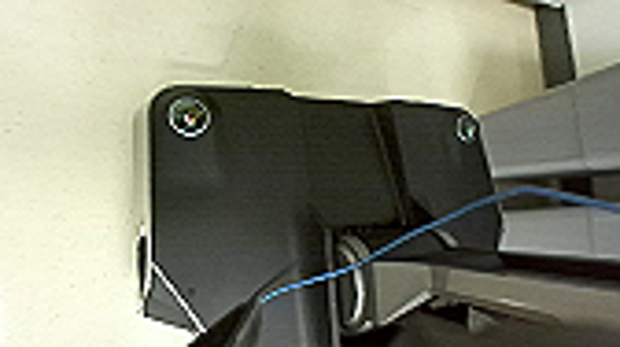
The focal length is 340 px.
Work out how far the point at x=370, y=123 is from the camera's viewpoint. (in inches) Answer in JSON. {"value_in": 25.8}
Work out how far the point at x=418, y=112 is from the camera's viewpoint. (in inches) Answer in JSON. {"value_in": 25.7}
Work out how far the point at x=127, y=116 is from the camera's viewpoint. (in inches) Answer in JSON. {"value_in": 27.5}
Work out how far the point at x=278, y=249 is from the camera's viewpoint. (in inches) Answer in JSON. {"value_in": 18.3}
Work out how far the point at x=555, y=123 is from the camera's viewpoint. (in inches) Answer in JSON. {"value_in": 33.4}
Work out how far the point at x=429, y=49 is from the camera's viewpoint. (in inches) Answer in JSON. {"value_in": 43.2}
